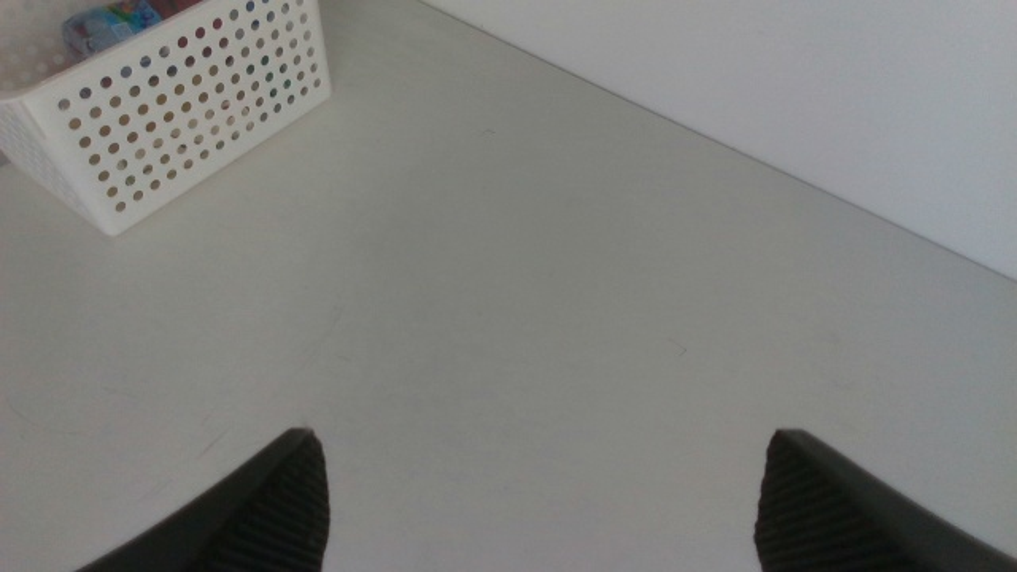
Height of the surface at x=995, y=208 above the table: 4.5 centimetres.
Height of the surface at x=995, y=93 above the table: 12.9 centimetres.
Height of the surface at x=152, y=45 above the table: 14.3 centimetres.
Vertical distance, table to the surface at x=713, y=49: 8.6 centimetres.
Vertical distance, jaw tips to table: 30.6 centimetres.
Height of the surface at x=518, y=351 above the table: 0.0 centimetres.
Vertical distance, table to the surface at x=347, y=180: 0.0 centimetres.
